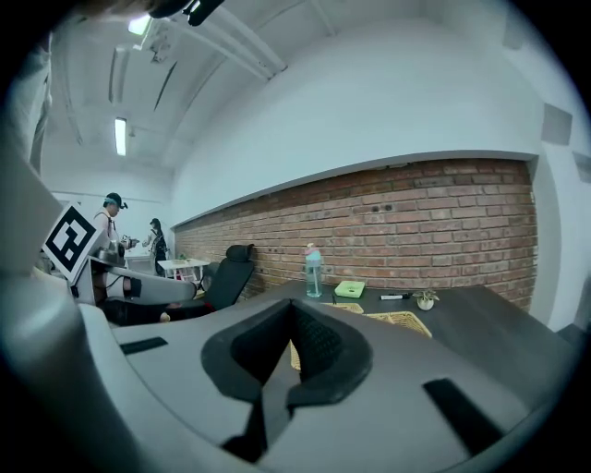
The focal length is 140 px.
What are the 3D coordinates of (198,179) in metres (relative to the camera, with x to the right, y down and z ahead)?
(-1.480, -0.826, 1.819)

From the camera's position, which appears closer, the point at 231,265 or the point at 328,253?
the point at 328,253

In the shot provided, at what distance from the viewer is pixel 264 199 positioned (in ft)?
3.87

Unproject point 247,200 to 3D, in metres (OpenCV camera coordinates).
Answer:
(-0.467, -0.321, 1.318)

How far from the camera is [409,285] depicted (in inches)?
23.51

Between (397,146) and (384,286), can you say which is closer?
(397,146)

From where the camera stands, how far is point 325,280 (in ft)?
2.85

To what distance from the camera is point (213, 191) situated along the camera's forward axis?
4.818 feet

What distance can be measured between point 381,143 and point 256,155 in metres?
0.93

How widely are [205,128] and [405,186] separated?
3000mm

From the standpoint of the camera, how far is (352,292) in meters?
0.62

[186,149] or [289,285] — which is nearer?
[289,285]

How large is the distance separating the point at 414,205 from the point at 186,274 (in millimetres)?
2379

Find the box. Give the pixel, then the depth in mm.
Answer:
[399, 321], 287 mm

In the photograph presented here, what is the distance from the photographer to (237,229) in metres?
1.40

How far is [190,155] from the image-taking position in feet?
7.26

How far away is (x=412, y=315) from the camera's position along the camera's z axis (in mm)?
270

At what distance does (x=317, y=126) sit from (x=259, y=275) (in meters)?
1.24
